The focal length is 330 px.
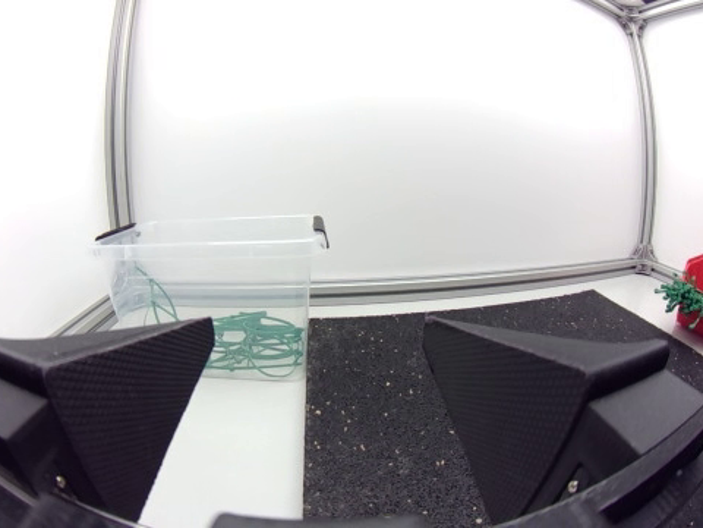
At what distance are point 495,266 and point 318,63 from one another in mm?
555

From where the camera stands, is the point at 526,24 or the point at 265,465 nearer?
the point at 265,465

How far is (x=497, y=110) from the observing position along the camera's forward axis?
1.953 feet

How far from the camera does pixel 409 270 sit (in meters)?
0.666

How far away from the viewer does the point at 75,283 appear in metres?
0.408

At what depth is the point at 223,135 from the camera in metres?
0.553

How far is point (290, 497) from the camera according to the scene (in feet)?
0.706

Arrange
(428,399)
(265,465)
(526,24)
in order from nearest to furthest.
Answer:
(265,465) < (428,399) < (526,24)

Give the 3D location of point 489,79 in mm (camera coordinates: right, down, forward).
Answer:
(300, -373, 575)

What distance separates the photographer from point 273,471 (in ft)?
0.796

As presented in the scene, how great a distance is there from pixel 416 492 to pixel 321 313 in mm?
393

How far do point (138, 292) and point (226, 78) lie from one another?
0.433 meters

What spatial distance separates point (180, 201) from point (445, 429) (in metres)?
0.584

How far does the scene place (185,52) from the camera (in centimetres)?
49.2

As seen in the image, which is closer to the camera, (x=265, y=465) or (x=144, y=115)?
(x=265, y=465)

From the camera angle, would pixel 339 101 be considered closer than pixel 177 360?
No

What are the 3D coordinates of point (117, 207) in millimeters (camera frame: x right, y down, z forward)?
(-447, -102, 518)

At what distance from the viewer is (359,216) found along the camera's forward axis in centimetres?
62.5

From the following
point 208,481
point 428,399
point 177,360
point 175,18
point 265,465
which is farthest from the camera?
point 175,18

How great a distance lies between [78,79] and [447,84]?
0.694 m

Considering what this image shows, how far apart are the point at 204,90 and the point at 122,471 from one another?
644 millimetres

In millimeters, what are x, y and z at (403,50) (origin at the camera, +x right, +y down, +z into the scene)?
(111, -407, 542)

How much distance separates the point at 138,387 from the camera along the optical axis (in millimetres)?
59
